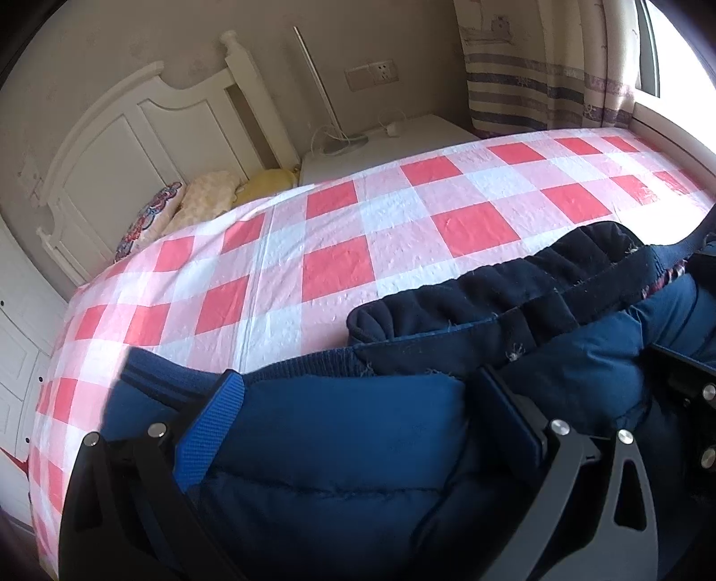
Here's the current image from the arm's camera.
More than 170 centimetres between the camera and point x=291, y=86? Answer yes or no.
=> No.
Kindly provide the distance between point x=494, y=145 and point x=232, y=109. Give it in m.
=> About 0.84 metres.
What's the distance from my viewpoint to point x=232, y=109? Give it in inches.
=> About 28 inches.
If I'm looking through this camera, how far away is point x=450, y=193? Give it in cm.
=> About 24 centimetres.
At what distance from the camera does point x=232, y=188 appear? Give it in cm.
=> About 81 centimetres.
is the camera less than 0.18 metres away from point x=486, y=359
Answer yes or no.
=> Yes.
